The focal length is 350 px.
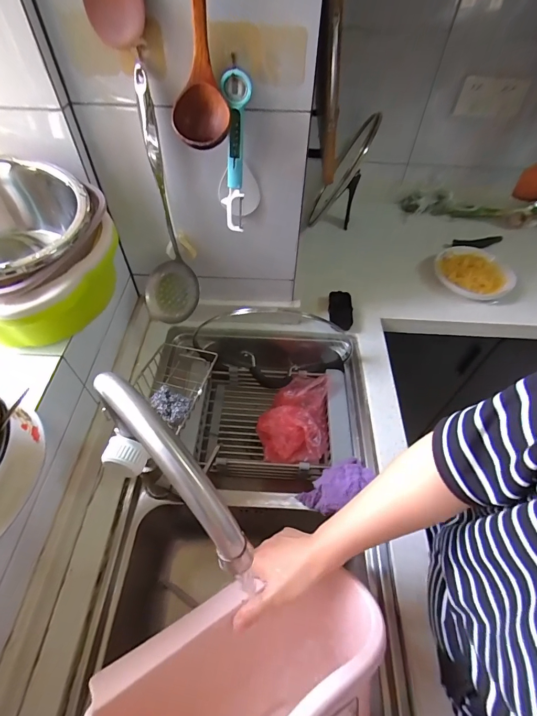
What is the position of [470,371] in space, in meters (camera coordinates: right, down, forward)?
(0.602, 0.040, 1.052)

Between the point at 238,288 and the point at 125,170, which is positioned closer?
the point at 125,170

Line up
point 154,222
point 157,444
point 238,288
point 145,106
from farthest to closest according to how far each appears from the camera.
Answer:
point 238,288 > point 154,222 > point 145,106 > point 157,444

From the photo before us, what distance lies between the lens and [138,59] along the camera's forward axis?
1.482 ft

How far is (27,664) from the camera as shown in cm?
41.8

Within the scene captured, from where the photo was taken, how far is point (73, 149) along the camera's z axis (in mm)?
527

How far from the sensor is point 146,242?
67.0 centimetres

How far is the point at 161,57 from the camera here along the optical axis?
46.4 centimetres

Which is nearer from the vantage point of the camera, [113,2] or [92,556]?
[113,2]

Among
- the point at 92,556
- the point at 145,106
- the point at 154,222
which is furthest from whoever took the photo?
the point at 154,222

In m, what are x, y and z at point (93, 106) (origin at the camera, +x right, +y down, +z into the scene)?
(-0.242, -0.349, 0.489)

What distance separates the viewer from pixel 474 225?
1103 millimetres

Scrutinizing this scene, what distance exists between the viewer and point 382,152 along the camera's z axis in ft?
3.273

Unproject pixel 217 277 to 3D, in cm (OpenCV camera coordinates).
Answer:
(-10.3, -16.2, 71.1)

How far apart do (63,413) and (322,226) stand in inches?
32.32

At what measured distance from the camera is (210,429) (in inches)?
29.74

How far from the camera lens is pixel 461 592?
0.361m

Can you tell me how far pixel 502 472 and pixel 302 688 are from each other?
355 mm

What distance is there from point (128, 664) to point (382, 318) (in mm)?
744

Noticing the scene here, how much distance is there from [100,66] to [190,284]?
316mm

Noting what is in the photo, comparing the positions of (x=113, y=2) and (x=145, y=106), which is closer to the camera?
(x=113, y=2)

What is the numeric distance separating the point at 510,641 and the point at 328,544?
0.171 metres
